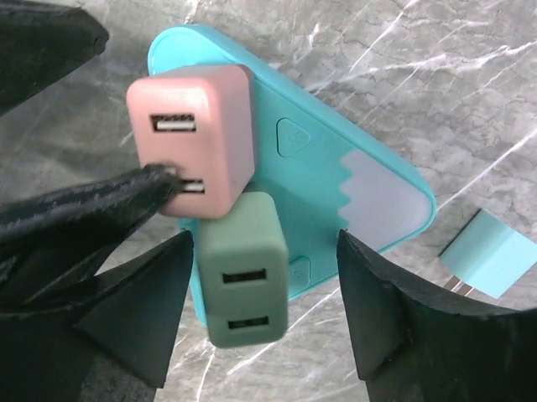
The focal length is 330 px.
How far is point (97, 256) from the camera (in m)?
0.092
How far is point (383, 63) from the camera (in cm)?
16.2
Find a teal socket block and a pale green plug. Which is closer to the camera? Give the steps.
Teal socket block: pixel (489, 255), depth ~ 19.2 cm
Pale green plug: pixel (243, 255), depth ~ 9.3 cm
Compare the depths: 9.3 < 19.2
Answer: pale green plug
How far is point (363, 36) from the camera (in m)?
0.155
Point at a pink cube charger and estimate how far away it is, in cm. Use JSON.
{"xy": [189, 112], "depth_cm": 8.4}
